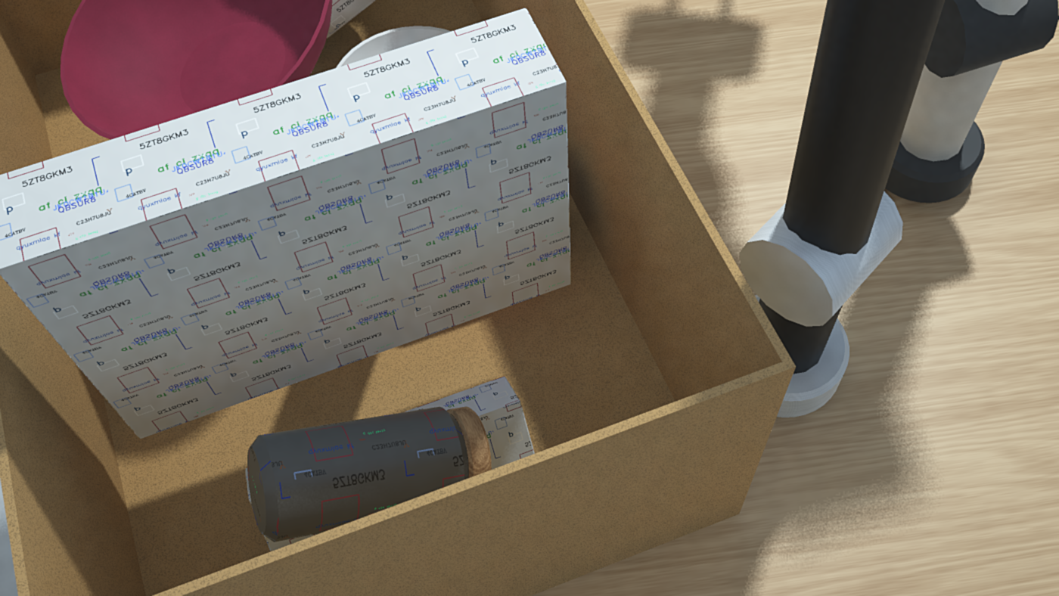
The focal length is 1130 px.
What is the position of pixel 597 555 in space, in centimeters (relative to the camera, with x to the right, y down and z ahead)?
(4.5, 16.8, 73.5)

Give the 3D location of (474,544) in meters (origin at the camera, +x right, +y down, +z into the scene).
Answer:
(-0.031, 0.138, 0.630)

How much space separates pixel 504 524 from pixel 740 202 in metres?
0.402

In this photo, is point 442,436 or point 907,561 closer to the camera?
point 442,436

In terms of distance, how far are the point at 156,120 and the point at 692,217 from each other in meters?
0.377

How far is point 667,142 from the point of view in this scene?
948 mm

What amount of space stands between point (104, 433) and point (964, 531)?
1.971ft

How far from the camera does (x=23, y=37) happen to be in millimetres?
964

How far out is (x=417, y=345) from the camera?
2.789 ft

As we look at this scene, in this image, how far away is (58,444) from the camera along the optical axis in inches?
26.55

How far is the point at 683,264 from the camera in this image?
2.287 feet

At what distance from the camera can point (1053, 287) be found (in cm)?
86.7

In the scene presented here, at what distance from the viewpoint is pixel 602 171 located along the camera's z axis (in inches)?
31.63

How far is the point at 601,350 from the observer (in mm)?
844

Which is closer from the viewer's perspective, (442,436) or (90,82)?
(442,436)

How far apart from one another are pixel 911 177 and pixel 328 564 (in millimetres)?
558

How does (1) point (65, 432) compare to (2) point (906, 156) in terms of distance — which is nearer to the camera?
(1) point (65, 432)
